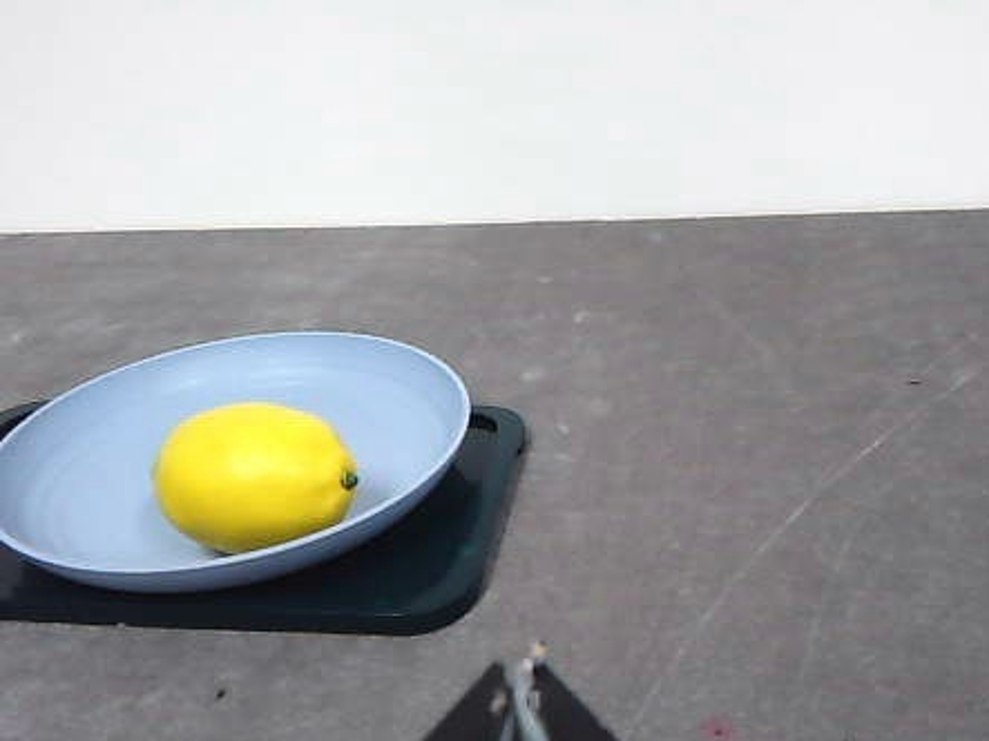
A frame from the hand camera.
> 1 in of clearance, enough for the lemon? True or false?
False.
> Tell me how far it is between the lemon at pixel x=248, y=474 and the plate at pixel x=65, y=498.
4.6 in.
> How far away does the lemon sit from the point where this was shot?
13.8 in.
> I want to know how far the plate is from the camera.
16.5 in.
